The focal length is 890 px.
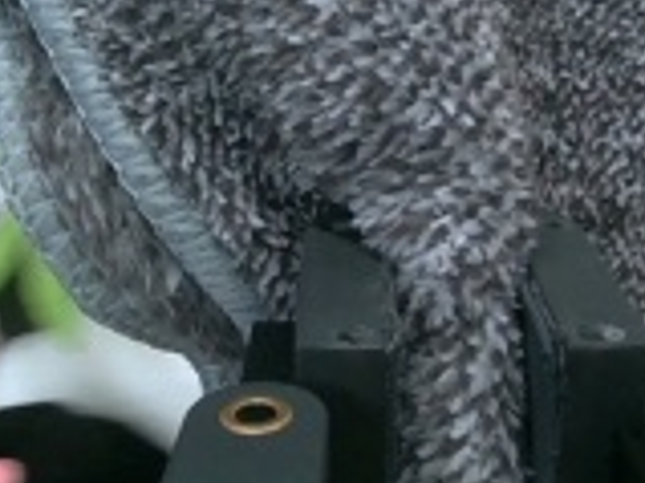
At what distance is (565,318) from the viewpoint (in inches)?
3.03

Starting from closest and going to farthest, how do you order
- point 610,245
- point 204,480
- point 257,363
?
point 204,480 < point 257,363 < point 610,245

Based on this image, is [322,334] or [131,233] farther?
[131,233]

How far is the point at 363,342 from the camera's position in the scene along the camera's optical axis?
0.250 feet

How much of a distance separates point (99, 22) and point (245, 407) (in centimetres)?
4.4

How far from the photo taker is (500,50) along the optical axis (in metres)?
0.094

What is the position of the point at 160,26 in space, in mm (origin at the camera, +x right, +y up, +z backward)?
(-17, 22, -92)

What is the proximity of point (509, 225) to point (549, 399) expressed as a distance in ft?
0.063

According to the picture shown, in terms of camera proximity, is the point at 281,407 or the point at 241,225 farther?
the point at 241,225

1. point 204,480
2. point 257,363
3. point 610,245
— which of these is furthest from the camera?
point 610,245

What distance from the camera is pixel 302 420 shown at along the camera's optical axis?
0.069 metres

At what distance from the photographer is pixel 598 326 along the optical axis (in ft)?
0.248

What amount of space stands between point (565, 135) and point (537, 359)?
4.3 centimetres

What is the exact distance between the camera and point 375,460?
0.076 meters

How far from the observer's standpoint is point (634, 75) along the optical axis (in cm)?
11.9

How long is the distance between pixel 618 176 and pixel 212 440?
71 millimetres

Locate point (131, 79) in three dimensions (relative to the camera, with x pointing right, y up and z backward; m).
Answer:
(-0.020, 0.017, -0.092)

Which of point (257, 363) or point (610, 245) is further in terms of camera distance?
point (610, 245)

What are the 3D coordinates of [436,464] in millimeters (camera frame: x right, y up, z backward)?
(10, -20, -80)

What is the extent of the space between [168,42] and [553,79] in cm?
5.1

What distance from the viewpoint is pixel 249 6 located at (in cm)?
9.2

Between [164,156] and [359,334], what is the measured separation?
0.031m

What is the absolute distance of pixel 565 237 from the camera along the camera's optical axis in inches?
3.61
